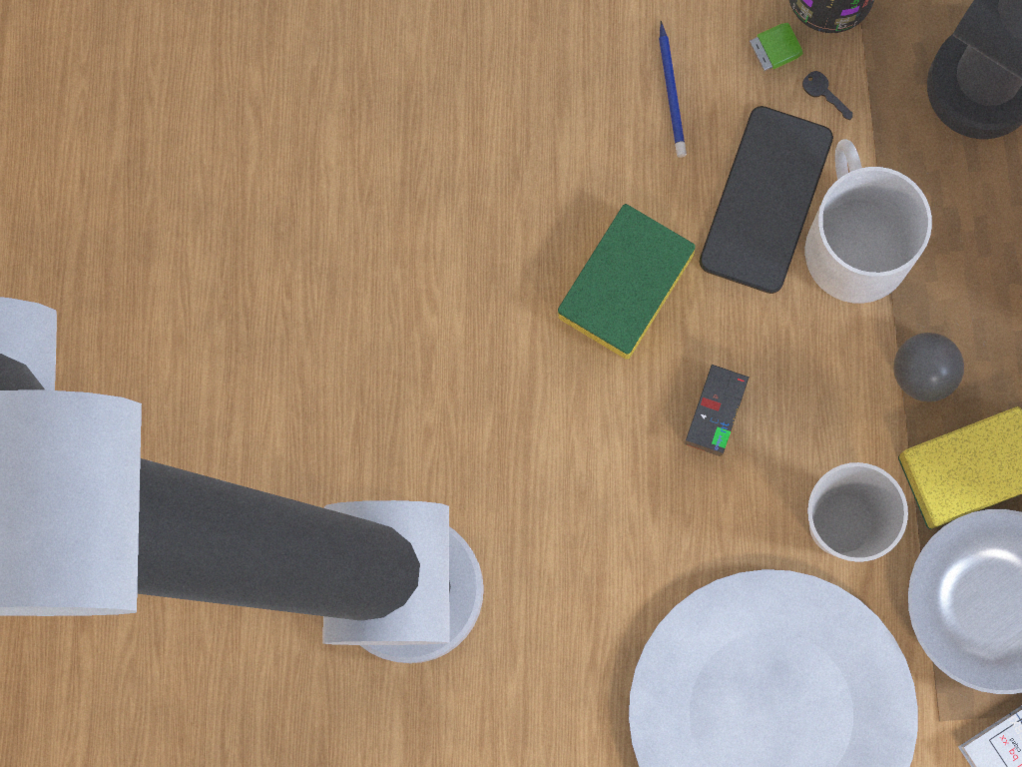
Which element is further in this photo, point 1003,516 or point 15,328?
point 1003,516

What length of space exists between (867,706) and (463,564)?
0.346 metres

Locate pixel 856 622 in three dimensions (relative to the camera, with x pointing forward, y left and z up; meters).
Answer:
(1.605, -0.280, -0.193)

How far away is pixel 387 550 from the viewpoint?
134.7cm

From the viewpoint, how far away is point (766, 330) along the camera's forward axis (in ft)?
5.456

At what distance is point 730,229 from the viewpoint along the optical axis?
167.0 cm

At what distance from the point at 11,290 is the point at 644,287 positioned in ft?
1.774

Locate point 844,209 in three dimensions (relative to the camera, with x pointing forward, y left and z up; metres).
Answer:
(1.670, -0.281, 0.147)

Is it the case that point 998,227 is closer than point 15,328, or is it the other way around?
point 15,328

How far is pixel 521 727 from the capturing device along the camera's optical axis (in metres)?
1.619

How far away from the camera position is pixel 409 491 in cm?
165.4

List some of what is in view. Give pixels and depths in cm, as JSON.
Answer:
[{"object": "plug", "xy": [776, 47], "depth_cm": 169.1}, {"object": "key", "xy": [822, 90], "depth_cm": 169.0}]

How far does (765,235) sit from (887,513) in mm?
260

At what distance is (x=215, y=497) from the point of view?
1.073 meters

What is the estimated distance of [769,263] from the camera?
1664mm

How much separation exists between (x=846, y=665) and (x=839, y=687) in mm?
19

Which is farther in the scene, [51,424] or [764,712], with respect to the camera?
[764,712]

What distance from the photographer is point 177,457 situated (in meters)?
1.667
